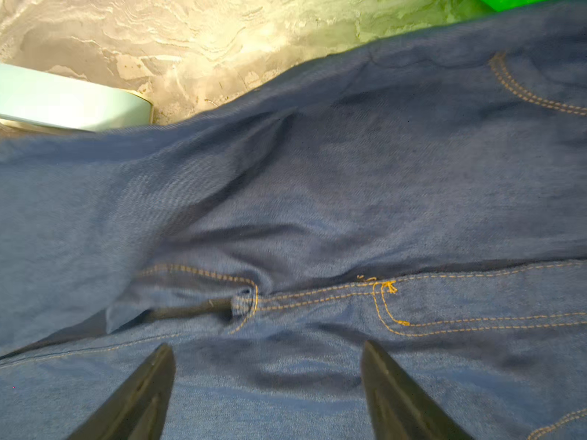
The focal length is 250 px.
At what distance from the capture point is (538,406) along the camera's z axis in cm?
20.0

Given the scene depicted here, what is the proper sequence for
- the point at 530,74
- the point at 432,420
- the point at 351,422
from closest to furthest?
the point at 432,420 < the point at 530,74 < the point at 351,422

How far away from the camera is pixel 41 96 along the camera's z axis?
0.507ft

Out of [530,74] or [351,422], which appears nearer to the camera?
[530,74]

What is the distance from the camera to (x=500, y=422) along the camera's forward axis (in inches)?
7.96

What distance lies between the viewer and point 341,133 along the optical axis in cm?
19.2

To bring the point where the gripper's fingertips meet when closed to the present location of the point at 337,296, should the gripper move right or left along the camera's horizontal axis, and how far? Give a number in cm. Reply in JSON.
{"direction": "right", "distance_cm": 4.1}

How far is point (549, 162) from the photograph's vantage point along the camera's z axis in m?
0.18

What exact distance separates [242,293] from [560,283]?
226 millimetres

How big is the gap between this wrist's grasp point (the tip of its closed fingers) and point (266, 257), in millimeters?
99

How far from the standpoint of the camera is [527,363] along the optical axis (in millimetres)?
198

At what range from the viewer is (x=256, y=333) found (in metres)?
0.20

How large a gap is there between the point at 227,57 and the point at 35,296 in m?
0.27

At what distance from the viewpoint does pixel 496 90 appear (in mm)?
184

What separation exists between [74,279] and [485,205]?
33.6cm

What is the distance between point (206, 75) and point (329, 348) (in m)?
0.23

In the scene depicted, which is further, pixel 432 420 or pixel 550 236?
pixel 550 236

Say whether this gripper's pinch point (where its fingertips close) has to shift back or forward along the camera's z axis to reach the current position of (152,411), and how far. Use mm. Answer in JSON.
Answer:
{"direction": "back", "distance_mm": 20}

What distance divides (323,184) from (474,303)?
13.7cm

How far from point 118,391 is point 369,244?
0.16 metres

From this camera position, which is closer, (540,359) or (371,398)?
(371,398)

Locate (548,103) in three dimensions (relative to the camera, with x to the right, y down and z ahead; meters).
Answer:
(0.168, -0.072, 0.180)

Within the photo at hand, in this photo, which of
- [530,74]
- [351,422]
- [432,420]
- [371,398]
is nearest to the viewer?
[432,420]

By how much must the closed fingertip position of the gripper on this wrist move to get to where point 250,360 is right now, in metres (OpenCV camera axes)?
(-0.027, 0.058, 0.106)

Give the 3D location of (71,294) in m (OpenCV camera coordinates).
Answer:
(-0.203, 0.064, 0.206)

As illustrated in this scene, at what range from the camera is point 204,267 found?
19.2 cm

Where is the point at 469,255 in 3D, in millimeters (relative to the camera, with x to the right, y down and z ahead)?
(126, 24, 192)
